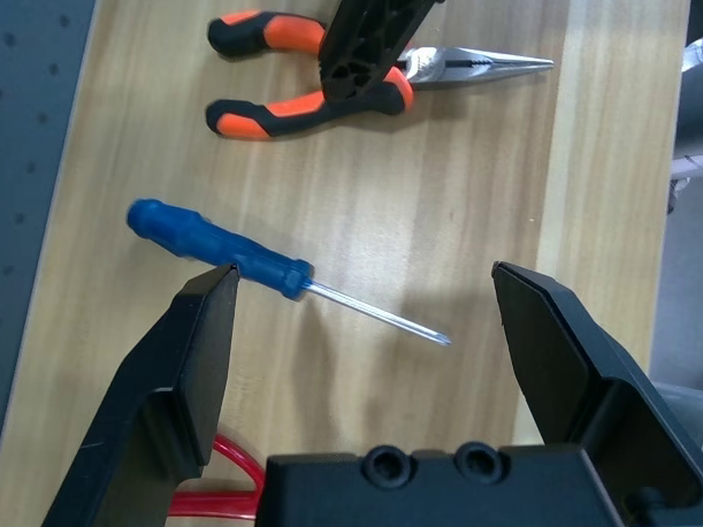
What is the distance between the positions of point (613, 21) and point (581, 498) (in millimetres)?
248

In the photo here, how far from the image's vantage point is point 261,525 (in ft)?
0.184

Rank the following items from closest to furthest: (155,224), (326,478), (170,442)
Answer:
1. (326,478)
2. (170,442)
3. (155,224)

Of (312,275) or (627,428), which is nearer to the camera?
(627,428)

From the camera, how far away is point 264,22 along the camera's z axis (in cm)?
21.7

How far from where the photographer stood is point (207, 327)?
97 millimetres

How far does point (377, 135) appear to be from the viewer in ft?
0.769

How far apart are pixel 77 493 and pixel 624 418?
8.9 cm

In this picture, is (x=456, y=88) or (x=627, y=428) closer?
(x=627, y=428)

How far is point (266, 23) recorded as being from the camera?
217mm

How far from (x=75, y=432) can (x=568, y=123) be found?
0.932 feet

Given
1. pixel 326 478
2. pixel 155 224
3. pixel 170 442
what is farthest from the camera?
pixel 155 224

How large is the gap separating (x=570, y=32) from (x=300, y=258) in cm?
17.8

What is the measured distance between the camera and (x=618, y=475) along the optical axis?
0.083 metres

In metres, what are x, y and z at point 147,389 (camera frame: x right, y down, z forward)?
(-0.034, 0.021, 0.076)

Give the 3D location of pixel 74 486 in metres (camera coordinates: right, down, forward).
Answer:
(-0.038, 0.031, 0.061)

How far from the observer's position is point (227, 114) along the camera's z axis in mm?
217

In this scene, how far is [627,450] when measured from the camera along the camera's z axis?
80 mm

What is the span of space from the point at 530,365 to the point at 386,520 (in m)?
0.067

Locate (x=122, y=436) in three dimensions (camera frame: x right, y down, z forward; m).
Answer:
(-0.034, 0.026, 0.068)

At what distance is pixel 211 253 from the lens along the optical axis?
20.7 cm

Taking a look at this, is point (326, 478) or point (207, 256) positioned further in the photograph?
point (207, 256)

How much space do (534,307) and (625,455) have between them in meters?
0.037
